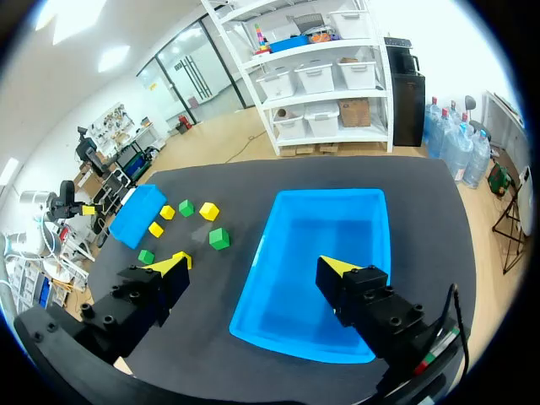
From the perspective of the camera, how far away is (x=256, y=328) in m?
0.22

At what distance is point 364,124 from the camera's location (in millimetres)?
1288

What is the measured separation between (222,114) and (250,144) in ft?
6.82

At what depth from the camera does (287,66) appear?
139.6 cm

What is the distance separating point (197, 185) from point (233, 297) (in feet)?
1.30

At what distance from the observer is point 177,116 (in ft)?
13.62

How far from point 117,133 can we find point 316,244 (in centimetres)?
534.7

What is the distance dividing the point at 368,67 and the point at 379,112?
2.037 ft

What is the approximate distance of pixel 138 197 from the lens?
600 millimetres

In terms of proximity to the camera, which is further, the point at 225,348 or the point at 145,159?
the point at 145,159

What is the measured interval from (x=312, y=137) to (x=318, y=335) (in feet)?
5.00

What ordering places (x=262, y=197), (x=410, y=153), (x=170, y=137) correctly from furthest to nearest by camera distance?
(x=170, y=137) > (x=410, y=153) > (x=262, y=197)

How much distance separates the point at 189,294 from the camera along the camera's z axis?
301mm

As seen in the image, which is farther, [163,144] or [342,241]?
[163,144]

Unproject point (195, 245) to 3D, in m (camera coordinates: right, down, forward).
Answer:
(-0.149, 0.113, 0.386)

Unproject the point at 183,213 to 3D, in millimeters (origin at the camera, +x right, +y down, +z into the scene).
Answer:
(-210, 44, 462)

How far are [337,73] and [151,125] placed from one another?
4.63m

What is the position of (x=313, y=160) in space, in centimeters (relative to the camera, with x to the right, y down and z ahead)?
(13.4, -9.1, 42.5)

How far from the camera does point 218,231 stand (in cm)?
34.8

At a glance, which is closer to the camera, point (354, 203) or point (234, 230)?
point (354, 203)

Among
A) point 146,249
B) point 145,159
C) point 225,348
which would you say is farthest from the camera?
point 145,159

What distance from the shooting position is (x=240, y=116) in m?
3.06

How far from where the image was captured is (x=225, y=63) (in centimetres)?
263.0
